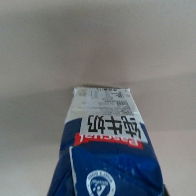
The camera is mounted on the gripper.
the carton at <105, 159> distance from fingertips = 5.0 centimetres
